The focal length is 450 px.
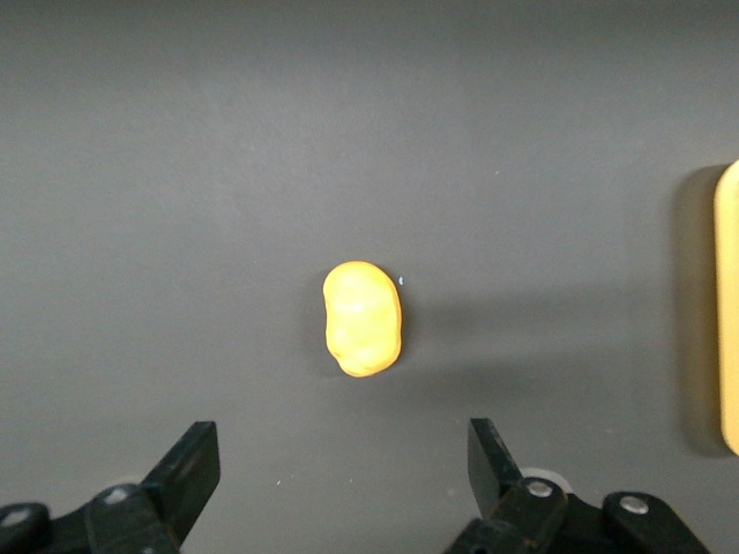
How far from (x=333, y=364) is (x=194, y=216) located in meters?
0.176

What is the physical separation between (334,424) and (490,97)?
31.5cm

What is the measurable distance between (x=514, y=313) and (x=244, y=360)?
0.799ft

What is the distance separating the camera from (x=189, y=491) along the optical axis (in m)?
0.128

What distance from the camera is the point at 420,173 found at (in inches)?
14.94

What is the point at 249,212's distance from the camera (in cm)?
38.3

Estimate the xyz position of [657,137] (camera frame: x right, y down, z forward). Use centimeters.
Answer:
(24.1, -12.2, 37.5)

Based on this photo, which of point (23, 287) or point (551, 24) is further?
point (23, 287)

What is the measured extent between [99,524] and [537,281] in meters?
0.362

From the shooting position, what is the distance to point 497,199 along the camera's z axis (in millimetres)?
382

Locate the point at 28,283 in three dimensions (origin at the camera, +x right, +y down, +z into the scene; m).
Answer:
(-0.303, 0.001, 0.390)

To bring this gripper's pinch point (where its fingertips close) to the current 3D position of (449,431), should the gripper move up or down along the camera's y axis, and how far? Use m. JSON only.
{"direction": "down", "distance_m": 0.074}

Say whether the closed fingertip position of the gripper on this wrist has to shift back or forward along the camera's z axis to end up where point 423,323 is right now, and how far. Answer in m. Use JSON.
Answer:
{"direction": "forward", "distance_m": 0.232}

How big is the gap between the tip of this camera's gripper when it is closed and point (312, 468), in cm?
27.4

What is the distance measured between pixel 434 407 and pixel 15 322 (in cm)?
38.2

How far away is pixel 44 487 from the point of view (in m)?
0.413

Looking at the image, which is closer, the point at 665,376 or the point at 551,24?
the point at 551,24

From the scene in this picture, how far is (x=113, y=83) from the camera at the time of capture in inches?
14.57

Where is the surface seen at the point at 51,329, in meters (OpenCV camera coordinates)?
(-0.286, 0.042, 0.395)

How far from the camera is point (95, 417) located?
1.328 feet

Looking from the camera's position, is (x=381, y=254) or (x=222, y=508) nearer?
(x=381, y=254)

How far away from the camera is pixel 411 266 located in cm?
39.0

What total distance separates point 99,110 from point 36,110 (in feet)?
0.174

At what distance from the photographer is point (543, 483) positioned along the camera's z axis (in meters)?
0.110

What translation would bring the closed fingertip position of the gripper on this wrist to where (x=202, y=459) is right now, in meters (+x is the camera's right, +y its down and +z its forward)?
(-0.043, -0.007, -0.026)
